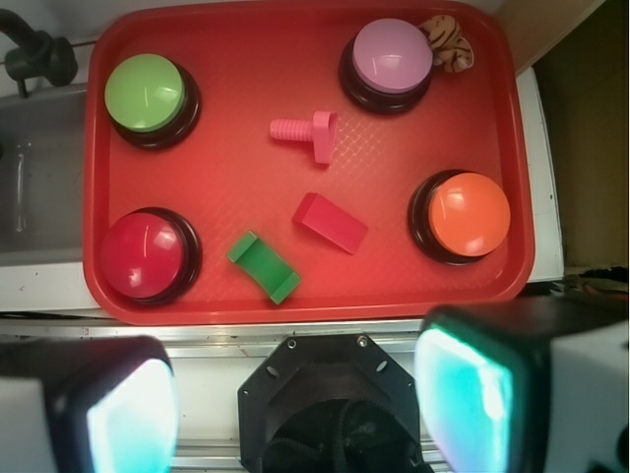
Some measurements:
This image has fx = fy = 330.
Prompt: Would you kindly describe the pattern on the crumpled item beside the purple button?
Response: It has dark stripe-like markings on a tan background.

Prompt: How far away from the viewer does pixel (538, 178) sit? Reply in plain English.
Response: Pixel (538, 178) sits 0.31 m from the camera.

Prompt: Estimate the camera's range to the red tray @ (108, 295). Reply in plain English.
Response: The depth of the red tray @ (108, 295) is 0.29 m.

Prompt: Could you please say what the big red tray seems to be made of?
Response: It seems to be made of plastic.

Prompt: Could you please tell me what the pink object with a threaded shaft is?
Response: A toy bolt

